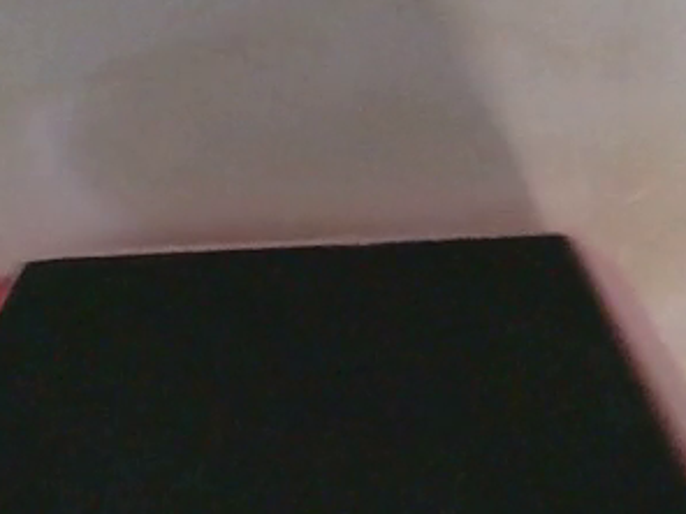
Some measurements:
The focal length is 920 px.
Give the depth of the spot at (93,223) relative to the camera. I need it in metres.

0.079 m

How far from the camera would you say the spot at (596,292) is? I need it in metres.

0.073 m

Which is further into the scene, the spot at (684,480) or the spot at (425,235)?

the spot at (425,235)

